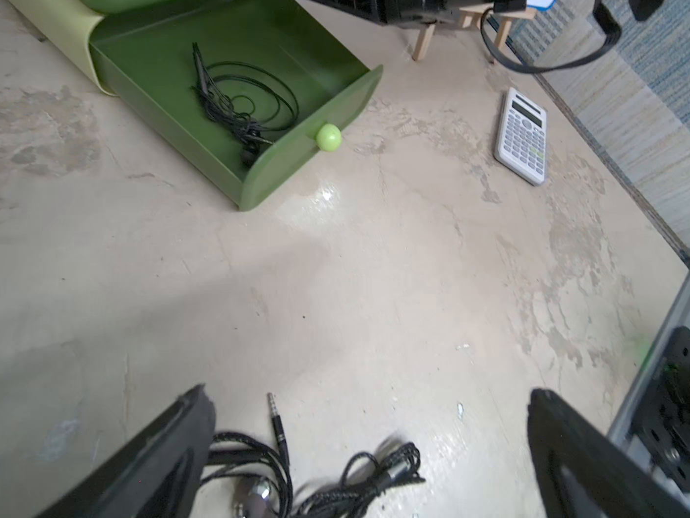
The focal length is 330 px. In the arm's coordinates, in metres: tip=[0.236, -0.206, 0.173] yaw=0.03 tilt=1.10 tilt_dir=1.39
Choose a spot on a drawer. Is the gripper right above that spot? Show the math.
Drawer: pixel (292, 51)
Going straight down, the gripper lands at: (282, 432)
Offset right in the picture ≈ -0.043 m (measured in the arm's xy plane; from this camera angle, the point appears right of the landing spot)
Offset up in the picture ≈ 0.351 m
Picture right, in the arm's axes = (cos(yaw), sin(yaw)) = (cos(0.03), sin(0.03)) = (1.000, 0.030)
Picture up, in the arm's axes = (-sin(yaw), cos(yaw)) = (-0.030, 1.000)
Move = offset right × picture right + offset up × picture up = -0.043 × (1.000, 0.030) + 0.351 × (-0.030, 1.000) = (-0.054, 0.350) m
New position = tip + move = (0.236, -0.206) + (-0.054, 0.350) = (0.182, 0.144) m
Distance to move = √((-0.054)² + 0.350²) = 0.354 m
Lined up (within 0.02 m)? 0.354 ≥ 0.02, so no
